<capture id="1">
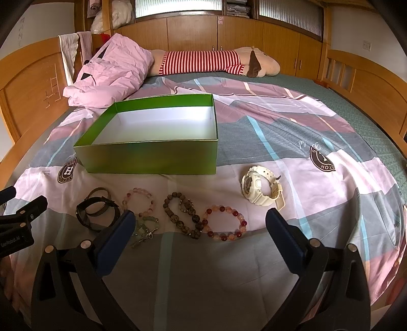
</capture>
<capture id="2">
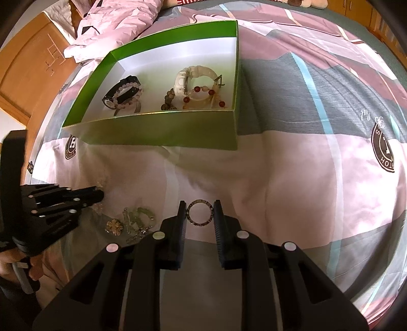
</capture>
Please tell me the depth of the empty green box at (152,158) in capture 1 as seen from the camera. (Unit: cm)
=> 24.5cm
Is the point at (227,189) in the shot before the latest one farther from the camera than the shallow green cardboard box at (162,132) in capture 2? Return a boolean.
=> True
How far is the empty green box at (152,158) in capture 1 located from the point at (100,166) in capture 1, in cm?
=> 12.1cm
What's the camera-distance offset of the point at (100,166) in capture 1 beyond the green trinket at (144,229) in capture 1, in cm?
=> 6.4cm
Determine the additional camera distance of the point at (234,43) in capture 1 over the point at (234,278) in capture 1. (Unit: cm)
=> 79.3cm
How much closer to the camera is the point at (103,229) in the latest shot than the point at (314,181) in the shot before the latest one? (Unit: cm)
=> 6.5cm
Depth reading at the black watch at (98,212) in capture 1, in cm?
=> 21.2cm
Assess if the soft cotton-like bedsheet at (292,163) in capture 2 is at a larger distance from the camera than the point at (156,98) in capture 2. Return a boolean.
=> False
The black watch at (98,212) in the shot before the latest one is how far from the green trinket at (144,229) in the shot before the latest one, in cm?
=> 9.4cm
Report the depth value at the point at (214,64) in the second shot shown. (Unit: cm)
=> 23.0cm
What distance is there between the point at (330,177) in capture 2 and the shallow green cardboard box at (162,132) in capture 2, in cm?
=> 19.8cm
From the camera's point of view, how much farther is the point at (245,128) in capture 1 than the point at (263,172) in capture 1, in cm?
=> 12.3cm
